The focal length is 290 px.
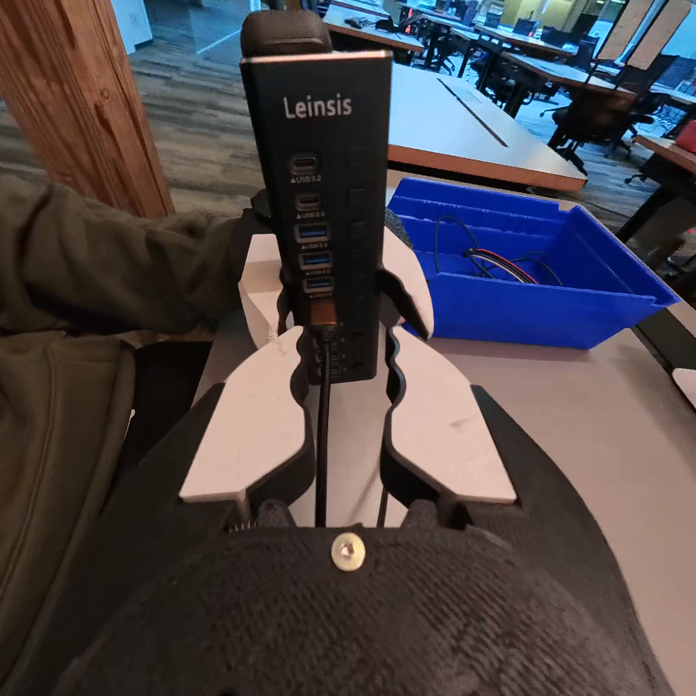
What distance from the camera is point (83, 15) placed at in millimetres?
497

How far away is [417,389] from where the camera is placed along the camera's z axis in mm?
91

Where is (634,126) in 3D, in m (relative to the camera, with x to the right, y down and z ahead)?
(4.435, -3.425, 4.519)

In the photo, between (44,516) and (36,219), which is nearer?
(44,516)

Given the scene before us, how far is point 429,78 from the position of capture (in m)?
1.324

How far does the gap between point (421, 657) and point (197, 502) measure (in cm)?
4.8

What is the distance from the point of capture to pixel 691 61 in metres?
4.037

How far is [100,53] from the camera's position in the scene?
0.538m

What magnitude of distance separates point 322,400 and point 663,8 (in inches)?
134.14

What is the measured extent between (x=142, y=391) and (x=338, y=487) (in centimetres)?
20.8

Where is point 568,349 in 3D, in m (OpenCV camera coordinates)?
(0.296, 0.003, 0.391)

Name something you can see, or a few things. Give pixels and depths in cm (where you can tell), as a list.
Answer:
- grey table (564, 414): 32.3 cm
- black multi-port USB hub (331, 188): 11.9 cm
- copper-coloured plug (322, 312): 15.8 cm
- black cable (322, 433)
- blue bin (527, 312): 32.3 cm
- wooden post (75, 94): 53.3 cm

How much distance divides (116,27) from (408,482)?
94.5 cm

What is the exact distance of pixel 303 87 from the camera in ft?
0.317

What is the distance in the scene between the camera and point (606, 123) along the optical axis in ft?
8.815

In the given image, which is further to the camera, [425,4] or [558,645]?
[425,4]

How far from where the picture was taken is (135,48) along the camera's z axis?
3507mm

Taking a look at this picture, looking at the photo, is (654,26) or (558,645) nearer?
(558,645)
